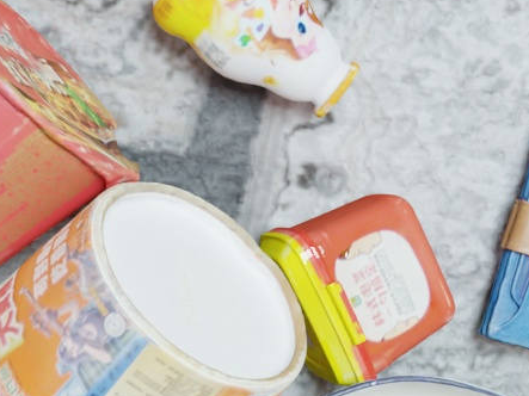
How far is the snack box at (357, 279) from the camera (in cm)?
58.7
